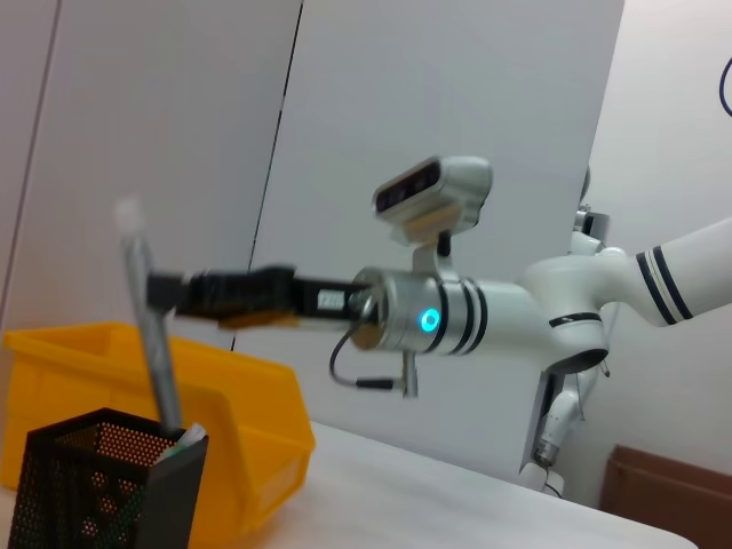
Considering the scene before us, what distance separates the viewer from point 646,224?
2630mm

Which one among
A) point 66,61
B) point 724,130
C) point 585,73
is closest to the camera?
point 66,61

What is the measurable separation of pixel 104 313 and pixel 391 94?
0.446m

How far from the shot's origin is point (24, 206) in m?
0.551

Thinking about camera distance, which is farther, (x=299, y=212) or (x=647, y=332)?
(x=647, y=332)

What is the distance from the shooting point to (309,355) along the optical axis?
91.4 cm

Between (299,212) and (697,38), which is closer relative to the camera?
(299,212)

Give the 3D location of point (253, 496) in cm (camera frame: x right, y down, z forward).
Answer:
(-7.1, 14.9, 47.4)

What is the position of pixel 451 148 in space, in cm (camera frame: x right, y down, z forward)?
(11.5, -16.1, 86.6)

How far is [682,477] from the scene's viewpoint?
2.547 meters

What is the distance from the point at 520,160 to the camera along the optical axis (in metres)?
0.845

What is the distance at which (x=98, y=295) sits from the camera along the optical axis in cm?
65.7

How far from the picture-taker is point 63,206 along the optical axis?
59.0 centimetres

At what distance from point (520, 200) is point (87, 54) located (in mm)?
505

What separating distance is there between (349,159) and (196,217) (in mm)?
222

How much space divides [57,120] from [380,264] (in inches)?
17.17

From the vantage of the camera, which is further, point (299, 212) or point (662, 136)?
point (662, 136)

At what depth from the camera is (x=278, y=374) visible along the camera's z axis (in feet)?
1.984

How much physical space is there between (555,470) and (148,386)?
2.566m

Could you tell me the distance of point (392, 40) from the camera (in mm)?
885

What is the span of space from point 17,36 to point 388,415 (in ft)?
1.931

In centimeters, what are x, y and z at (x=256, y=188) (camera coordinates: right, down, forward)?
(-13.2, -11.7, 90.8)

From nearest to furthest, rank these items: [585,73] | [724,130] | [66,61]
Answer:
[66,61] < [585,73] < [724,130]
